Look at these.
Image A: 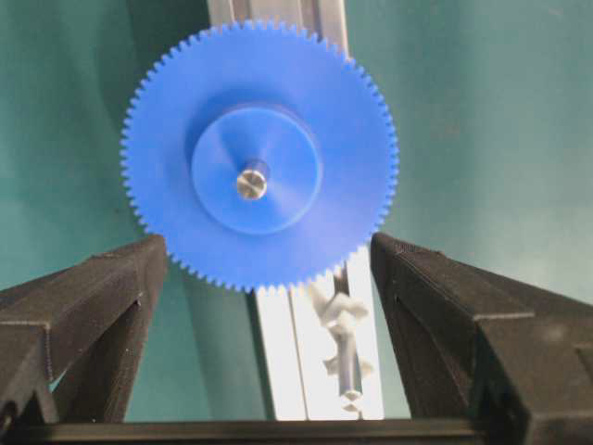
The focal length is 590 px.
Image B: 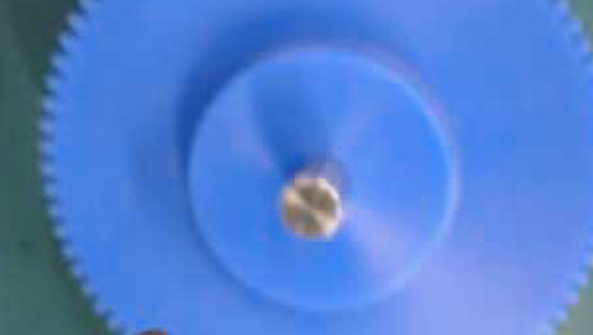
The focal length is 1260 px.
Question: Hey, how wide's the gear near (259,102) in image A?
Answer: Approximately 5 in.

